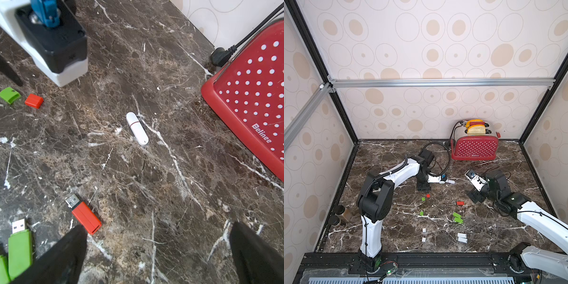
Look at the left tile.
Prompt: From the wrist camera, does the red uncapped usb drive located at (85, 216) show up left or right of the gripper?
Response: left

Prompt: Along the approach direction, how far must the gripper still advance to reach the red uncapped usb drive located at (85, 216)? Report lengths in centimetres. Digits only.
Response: 7.8

